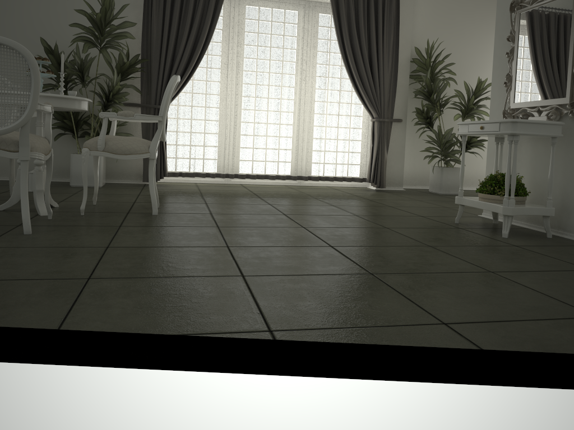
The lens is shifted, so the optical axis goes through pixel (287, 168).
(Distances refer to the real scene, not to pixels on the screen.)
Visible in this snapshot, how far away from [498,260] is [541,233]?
124cm

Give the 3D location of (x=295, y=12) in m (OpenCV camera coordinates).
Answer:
(0.10, -1.99, 6.33)

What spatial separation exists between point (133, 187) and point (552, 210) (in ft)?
13.7

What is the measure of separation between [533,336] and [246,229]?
197 centimetres

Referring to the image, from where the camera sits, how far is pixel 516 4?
13.1ft

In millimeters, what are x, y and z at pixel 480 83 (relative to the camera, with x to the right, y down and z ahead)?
(2544, -1120, 6501)

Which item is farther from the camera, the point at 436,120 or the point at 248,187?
the point at 436,120

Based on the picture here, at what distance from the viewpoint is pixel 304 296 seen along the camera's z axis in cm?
186

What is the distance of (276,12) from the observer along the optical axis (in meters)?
6.29

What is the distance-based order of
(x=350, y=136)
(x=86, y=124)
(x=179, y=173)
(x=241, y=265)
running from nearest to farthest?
(x=241, y=265)
(x=86, y=124)
(x=179, y=173)
(x=350, y=136)

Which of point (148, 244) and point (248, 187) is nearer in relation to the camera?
point (148, 244)

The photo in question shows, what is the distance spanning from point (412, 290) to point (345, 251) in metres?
0.70

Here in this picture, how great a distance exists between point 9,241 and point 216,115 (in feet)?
12.3

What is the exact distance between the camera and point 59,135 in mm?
5587

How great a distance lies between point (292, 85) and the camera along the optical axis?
6.40m

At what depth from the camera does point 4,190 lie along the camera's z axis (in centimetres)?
476

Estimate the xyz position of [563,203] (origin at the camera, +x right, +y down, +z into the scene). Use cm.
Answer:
(197, 25, 353)

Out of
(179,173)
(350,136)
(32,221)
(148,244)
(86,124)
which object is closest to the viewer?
(148,244)

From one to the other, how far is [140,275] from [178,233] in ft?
3.11

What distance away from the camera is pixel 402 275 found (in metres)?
2.23

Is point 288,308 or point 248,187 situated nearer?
point 288,308

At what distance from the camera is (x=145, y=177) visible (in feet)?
19.3

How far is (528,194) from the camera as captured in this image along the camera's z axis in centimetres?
361
